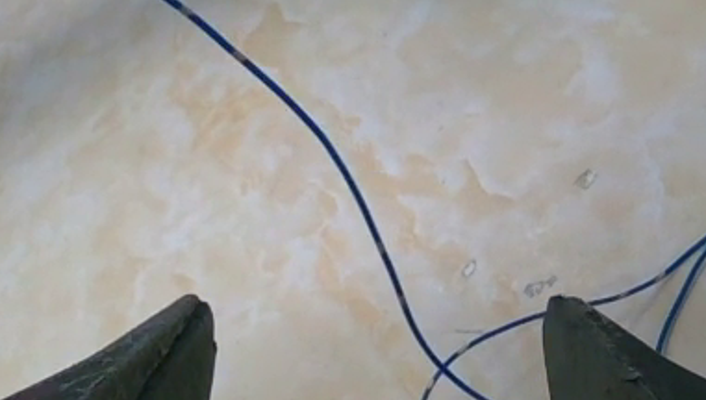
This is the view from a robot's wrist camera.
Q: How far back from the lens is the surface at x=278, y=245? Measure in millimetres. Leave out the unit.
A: 311
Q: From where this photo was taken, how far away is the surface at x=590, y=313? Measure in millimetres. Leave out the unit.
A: 131
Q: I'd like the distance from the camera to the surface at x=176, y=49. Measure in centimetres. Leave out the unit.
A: 40.9
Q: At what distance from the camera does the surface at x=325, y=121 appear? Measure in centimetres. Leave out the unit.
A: 32.8
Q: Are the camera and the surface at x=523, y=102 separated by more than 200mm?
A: Yes
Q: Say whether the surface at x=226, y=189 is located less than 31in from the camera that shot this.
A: Yes
